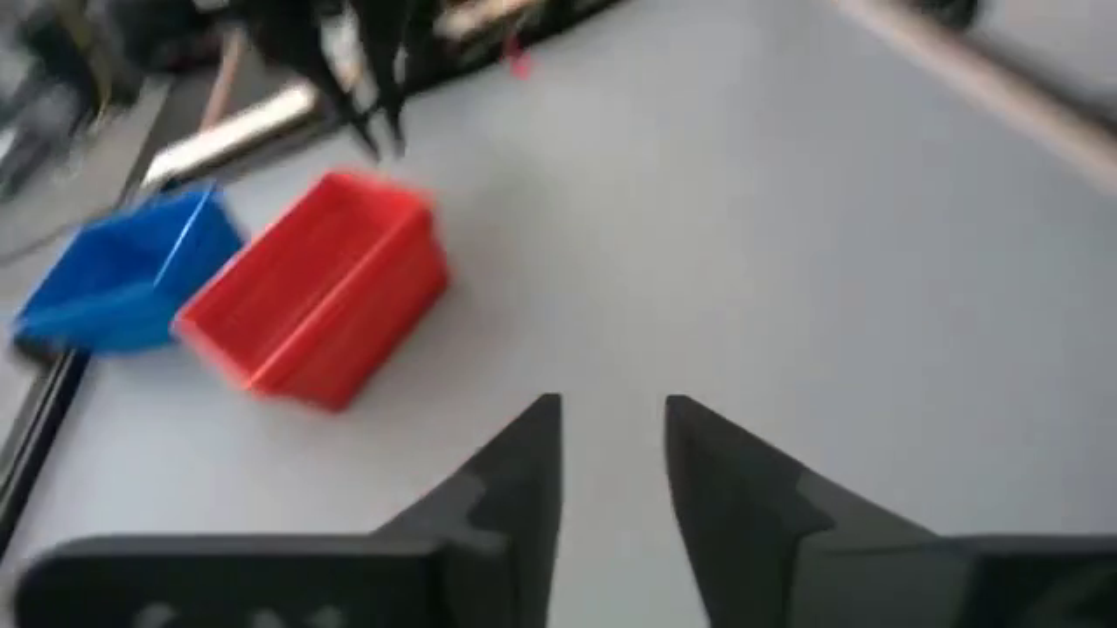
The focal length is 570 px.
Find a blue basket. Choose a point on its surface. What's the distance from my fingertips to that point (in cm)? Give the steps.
Where the fingertips would meet: pixel (615, 417), depth ≈ 11.0 cm
Blue basket: pixel (121, 271), depth ≈ 51.5 cm
Forward = object depth - fingertip depth = 51.5 - 11.0 = 40.5 cm
Right of the fingertips ≈ -41.7 cm
Down from the fingertips ≈ -6.3 cm
Total distance = sqrt(forward^2 + right^2 + down^2) = sqrt(40.5^2 + (-41.7)^2 + (-6.3)^2) = 58.5 cm
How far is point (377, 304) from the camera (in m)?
0.354
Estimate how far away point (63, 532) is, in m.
0.383
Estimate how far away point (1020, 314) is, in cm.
26.0
